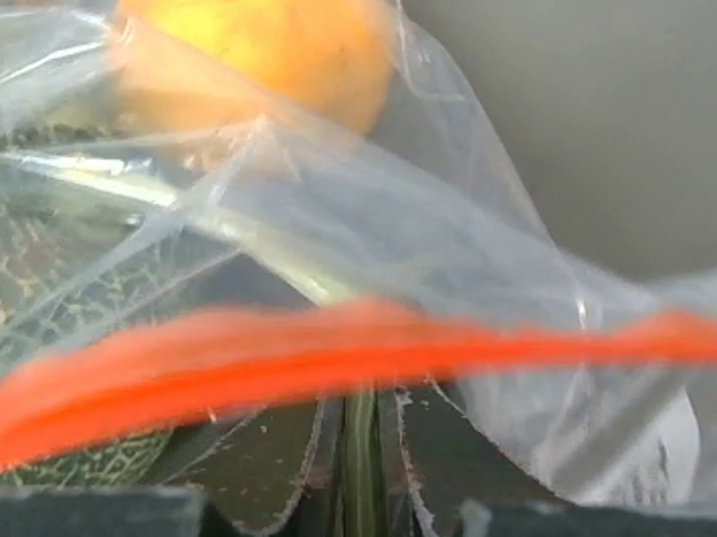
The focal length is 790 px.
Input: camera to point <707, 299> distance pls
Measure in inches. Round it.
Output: approx. 7 in
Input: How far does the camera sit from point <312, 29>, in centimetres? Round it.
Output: approx. 17 cm
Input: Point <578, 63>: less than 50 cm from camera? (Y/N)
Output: Y
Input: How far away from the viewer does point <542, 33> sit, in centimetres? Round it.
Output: approx. 23 cm
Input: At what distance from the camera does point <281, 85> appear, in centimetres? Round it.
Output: approx. 17 cm
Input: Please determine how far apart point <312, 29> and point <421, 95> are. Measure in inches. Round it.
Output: approx. 2 in
